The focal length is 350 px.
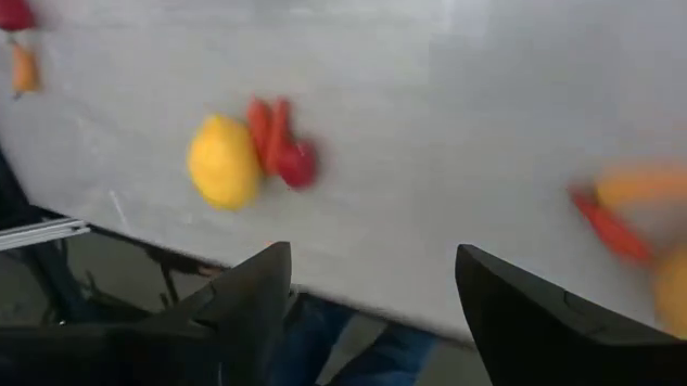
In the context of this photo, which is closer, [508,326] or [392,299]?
[508,326]

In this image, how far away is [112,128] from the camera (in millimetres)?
344

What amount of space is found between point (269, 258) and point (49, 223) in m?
0.520

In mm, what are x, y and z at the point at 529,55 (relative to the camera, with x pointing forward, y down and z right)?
(181, -71, 96)

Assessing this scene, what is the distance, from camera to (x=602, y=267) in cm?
21.3

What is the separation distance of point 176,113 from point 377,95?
181mm

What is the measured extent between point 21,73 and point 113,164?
0.391 ft

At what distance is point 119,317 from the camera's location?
2.502 m

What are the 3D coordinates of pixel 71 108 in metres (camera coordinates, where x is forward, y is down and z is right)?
(0.357, -0.086, -0.278)

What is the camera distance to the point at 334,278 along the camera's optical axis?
310mm

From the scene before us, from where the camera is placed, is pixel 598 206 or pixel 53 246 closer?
pixel 598 206

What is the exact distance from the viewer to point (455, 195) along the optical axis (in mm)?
231

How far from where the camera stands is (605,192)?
18.6cm

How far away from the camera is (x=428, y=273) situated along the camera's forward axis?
10.52 inches

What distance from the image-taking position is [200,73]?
27.0 centimetres

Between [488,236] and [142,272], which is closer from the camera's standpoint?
[488,236]

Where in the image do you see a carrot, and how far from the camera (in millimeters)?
(266,130), 255 millimeters

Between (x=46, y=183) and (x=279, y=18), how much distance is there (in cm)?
42.1
